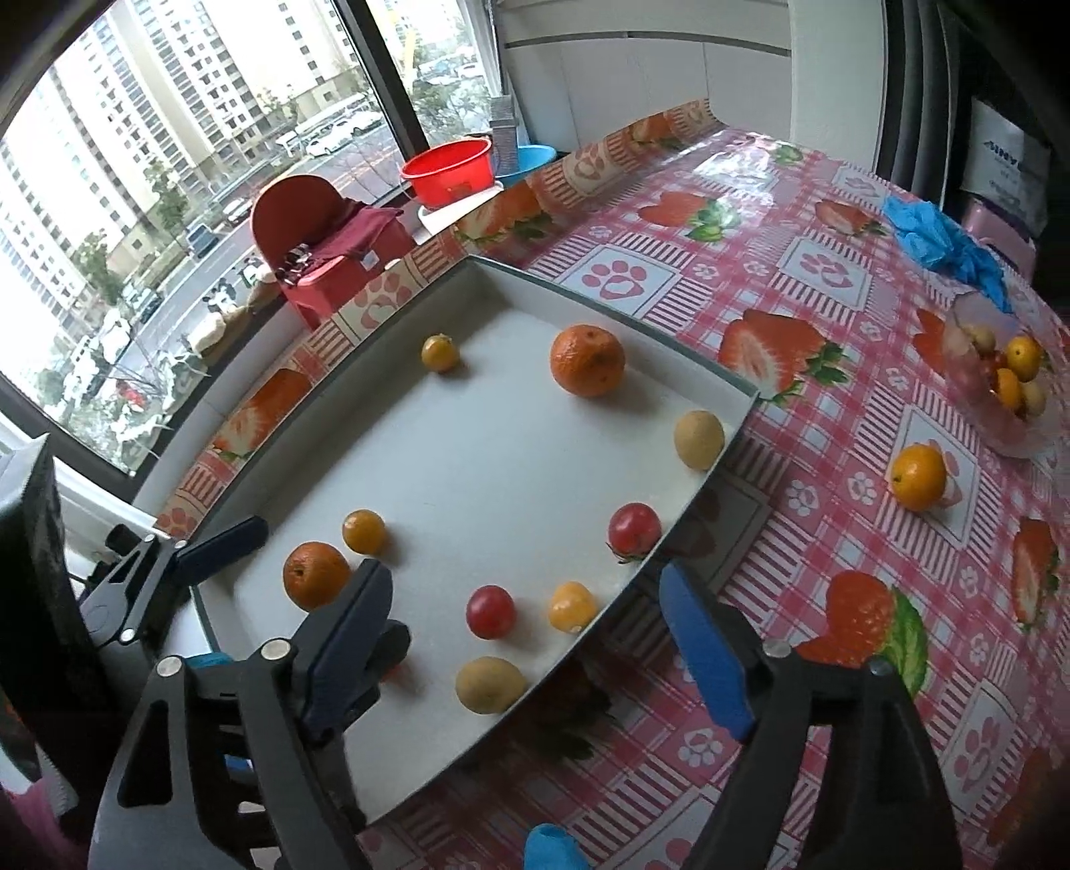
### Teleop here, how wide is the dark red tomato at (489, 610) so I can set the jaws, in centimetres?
2.2 centimetres

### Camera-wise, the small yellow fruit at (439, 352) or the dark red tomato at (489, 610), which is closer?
the dark red tomato

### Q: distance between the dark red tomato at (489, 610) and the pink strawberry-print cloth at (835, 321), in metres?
0.275 metres

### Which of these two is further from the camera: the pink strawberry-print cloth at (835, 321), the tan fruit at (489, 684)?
the pink strawberry-print cloth

